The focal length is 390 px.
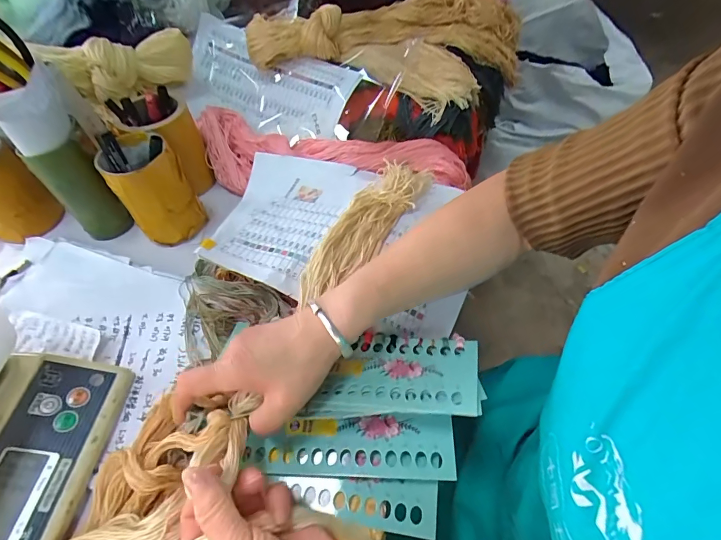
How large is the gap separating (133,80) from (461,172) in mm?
502

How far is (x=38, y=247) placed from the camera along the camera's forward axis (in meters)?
0.517

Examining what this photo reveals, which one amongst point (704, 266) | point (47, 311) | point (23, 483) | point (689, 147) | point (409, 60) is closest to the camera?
point (704, 266)

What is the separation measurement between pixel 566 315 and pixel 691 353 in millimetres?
1150

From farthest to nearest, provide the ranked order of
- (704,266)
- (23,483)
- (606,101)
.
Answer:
(606,101) → (23,483) → (704,266)

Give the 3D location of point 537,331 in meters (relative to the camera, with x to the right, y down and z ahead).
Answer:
(0.542, 0.188, 1.197)

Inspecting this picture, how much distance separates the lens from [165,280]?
47.5 cm

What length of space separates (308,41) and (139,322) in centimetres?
46.0

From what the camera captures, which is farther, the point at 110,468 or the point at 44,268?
the point at 44,268

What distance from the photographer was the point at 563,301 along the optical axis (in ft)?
4.074

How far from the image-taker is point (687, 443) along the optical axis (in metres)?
0.172

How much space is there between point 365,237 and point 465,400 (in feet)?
0.663

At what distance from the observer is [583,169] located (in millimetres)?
290

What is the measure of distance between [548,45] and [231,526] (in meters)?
1.256

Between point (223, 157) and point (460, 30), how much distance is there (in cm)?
43.4

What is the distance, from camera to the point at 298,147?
0.562m

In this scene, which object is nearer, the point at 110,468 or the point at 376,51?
the point at 110,468

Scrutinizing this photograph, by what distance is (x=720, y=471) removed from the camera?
0.511 feet

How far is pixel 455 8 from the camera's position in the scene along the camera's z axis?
638 mm

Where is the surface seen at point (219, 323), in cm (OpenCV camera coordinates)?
(-15.2, 5.7, 42.0)

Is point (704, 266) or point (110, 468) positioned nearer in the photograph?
point (704, 266)

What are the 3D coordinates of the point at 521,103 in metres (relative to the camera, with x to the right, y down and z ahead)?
(0.430, -0.444, 1.041)

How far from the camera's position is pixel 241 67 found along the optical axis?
62.5 centimetres
